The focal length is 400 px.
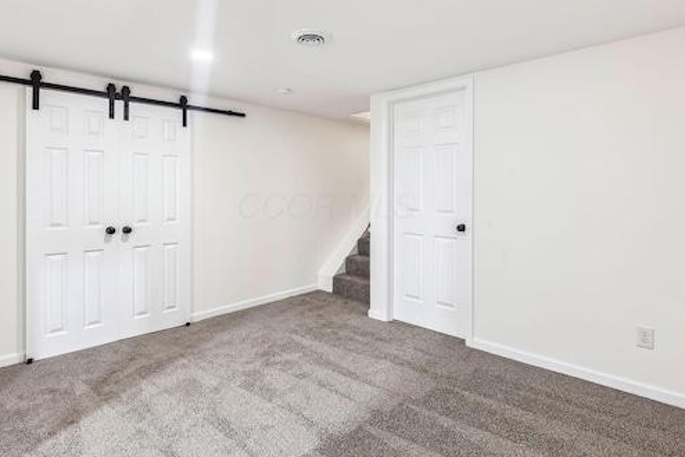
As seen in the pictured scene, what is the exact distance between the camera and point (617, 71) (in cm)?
251

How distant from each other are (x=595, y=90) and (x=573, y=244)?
1004 mm

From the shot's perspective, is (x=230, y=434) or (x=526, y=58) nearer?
(x=230, y=434)

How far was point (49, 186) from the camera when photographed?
2907 mm

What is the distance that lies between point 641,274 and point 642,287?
0.08 meters

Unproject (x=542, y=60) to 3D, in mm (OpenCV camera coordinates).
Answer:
(1389, -1182, 2799)

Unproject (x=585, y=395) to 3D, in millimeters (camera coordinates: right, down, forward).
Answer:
(1461, 998, 2563)

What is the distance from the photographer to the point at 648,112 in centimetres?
243

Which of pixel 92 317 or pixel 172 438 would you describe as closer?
pixel 172 438

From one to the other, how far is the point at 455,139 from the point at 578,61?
1027 mm

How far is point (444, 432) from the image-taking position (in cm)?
214

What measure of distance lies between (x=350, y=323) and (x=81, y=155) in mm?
2684

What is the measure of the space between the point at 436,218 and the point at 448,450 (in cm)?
200

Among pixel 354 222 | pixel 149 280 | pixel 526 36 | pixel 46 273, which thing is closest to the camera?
pixel 526 36

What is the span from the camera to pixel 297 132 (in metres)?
4.62

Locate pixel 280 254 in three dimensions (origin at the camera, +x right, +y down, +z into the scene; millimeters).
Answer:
(-717, 280, 4592)

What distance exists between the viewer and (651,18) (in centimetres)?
216

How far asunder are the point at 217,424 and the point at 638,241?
266 cm

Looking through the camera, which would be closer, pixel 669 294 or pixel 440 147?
pixel 669 294

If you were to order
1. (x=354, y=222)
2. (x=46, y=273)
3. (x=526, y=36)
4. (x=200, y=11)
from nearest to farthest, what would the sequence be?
(x=200, y=11), (x=526, y=36), (x=46, y=273), (x=354, y=222)

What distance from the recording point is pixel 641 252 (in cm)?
252

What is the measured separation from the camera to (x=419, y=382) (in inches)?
106

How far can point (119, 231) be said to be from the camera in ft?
10.8
